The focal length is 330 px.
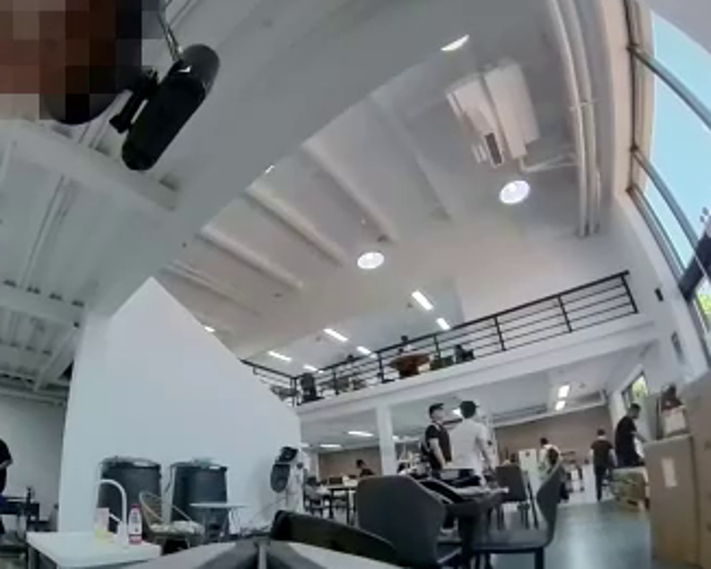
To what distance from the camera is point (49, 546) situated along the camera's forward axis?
75.4 centimetres

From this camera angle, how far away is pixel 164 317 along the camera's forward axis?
11.796 ft

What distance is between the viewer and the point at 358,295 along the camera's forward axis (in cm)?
718.7

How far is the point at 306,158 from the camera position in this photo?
476.7 cm

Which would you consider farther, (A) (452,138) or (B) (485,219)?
(B) (485,219)

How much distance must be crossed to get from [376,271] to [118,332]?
533.6cm

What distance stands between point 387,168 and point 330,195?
971mm

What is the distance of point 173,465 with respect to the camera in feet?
9.16

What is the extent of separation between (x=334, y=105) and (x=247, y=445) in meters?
4.51

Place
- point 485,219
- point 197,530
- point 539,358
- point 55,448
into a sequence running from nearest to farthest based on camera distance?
point 197,530, point 55,448, point 539,358, point 485,219

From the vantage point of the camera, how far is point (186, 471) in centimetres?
275.2

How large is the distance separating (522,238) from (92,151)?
669.5 cm

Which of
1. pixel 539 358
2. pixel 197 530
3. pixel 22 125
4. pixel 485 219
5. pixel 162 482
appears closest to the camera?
pixel 22 125

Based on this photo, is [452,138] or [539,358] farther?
[539,358]

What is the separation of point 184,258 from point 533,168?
5.92 meters

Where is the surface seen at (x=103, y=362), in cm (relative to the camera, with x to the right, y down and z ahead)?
(-237.4, 64.1, 247.4)

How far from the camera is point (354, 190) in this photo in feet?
18.22

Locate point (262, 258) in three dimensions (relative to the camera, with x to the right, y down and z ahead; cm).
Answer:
(-171.3, -54.0, 619.8)

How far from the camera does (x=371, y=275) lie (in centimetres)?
727.5

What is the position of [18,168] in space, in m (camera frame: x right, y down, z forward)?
(-1.958, -0.902, 1.410)

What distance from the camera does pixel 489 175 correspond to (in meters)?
5.65

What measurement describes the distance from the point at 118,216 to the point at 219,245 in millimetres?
3535

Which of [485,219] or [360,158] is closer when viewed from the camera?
[360,158]
